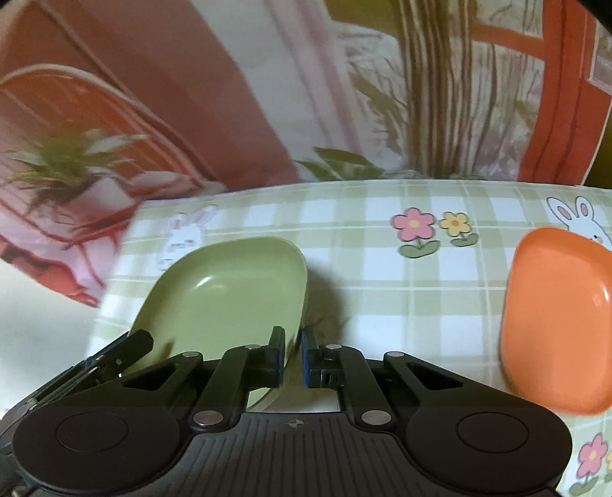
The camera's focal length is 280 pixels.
How far from the point at (451, 208) is the point at (368, 243)? [millimetres] A rough figure will do.
91mm

Is the point at (453, 136) less than 610mm away from where the picture was taken? Return a boolean.
True

Find out if the point at (141, 47) is farther than 70mm from the camera
Return a boolean.
True

Now find how far the point at (332, 64) is from the point at (453, 136). [millimetres] A rough figure will do.
148mm

